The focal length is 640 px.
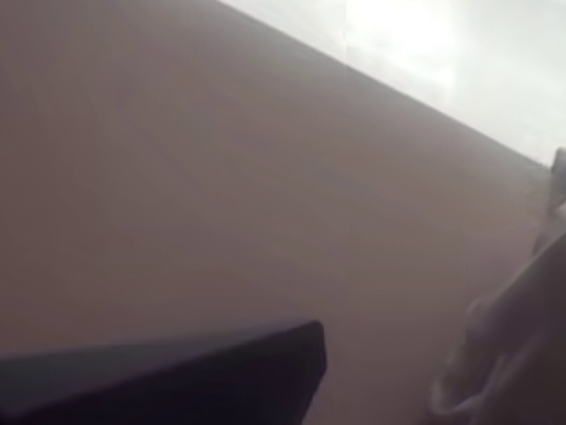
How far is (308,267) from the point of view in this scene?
0.350 metres

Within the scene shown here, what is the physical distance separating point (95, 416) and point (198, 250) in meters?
0.284

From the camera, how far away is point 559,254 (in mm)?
217

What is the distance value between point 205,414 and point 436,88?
2.160 feet

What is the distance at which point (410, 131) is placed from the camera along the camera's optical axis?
1.640ft

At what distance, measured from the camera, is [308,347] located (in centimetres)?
11.0

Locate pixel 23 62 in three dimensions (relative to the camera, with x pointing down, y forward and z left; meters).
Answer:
(-0.104, 0.452, 0.206)

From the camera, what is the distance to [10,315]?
11.06 inches

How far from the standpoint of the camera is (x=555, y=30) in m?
0.597

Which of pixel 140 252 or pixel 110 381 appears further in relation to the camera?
pixel 140 252

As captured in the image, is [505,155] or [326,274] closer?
[326,274]

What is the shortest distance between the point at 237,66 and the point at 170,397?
0.471m

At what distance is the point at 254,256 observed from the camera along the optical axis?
0.350 metres

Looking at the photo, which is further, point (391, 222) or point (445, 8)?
point (445, 8)

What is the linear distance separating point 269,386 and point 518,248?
1.132 feet

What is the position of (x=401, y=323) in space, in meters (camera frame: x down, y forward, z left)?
(0.058, 0.330, -0.060)

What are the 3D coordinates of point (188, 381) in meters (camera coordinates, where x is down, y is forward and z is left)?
(0.020, 0.076, 0.012)

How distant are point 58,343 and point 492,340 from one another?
0.192m

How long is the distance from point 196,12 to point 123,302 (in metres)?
0.370

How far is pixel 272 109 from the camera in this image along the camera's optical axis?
48.2cm

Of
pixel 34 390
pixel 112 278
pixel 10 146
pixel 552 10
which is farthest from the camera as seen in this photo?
pixel 552 10

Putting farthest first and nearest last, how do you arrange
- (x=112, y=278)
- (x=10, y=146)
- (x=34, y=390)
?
(x=10, y=146) > (x=112, y=278) > (x=34, y=390)

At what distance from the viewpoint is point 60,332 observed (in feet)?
0.923
